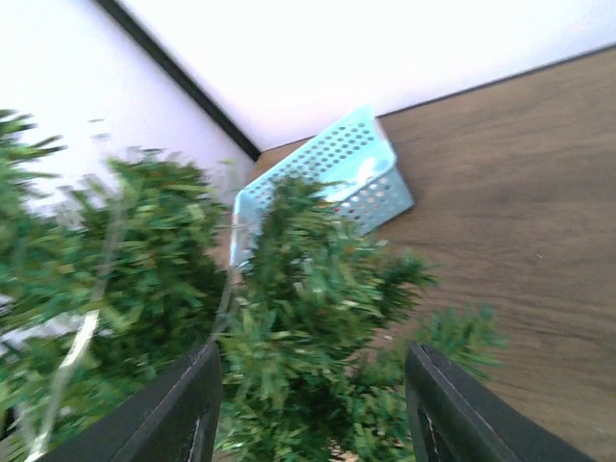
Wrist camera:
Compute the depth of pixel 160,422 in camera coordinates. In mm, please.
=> 63
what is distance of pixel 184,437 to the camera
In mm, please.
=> 77
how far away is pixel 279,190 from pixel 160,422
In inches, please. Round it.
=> 6
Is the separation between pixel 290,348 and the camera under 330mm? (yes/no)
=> Yes.
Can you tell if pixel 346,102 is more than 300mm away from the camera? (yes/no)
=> Yes.
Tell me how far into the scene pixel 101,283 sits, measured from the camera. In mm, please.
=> 126
